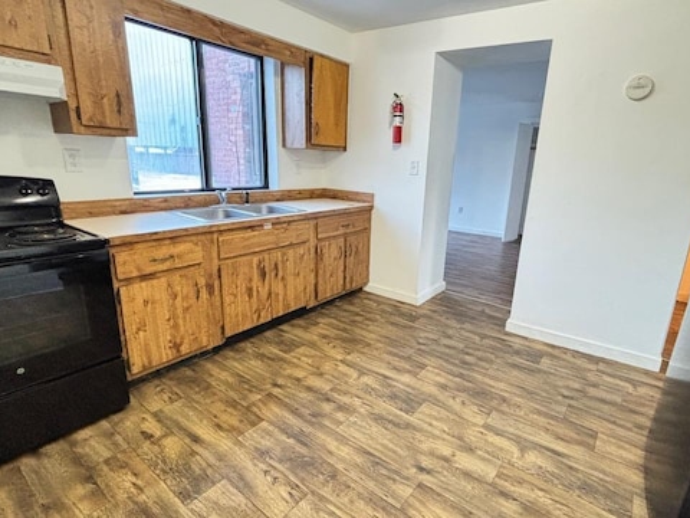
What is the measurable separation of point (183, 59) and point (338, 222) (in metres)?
1.59

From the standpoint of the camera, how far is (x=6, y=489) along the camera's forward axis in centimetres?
154

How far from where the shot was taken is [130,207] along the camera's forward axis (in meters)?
2.47

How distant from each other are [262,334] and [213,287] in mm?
623

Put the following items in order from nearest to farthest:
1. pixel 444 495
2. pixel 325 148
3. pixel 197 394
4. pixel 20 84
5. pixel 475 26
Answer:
pixel 444 495 → pixel 20 84 → pixel 197 394 → pixel 475 26 → pixel 325 148

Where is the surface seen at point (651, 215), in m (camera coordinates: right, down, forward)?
(1.92, -0.27, 2.12)

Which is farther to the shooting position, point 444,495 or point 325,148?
point 325,148

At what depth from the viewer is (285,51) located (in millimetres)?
2914

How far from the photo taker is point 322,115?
322 centimetres

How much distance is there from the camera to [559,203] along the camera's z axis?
244 cm

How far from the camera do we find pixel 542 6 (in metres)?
2.29

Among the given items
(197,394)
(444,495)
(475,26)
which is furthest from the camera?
(475,26)

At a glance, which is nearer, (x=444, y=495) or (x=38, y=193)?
(x=444, y=495)

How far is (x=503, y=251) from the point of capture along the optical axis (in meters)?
5.43

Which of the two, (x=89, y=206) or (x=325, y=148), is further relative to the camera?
(x=325, y=148)

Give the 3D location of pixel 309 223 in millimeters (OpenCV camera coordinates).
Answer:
(-256, -274, 2891)

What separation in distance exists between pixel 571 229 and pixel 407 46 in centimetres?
194

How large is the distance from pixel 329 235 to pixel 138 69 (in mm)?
1676

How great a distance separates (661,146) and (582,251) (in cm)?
77

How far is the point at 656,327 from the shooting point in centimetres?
222

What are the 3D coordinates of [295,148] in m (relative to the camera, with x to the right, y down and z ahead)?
(-0.43, -1.00, 3.41)

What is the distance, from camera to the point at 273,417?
6.26 feet

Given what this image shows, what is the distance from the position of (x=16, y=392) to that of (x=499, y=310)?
10.4ft
